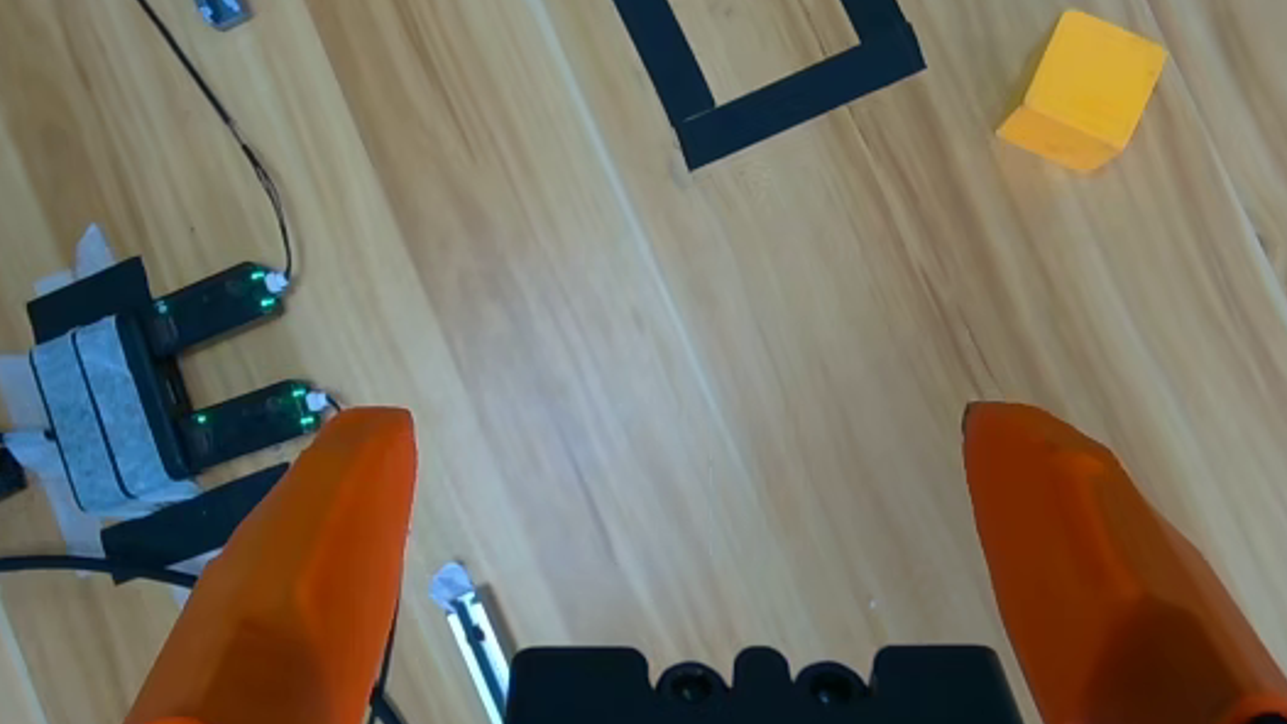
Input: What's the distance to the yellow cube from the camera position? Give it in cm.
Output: 33.3 centimetres.
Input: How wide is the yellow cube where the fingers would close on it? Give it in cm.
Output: 3.9 centimetres.
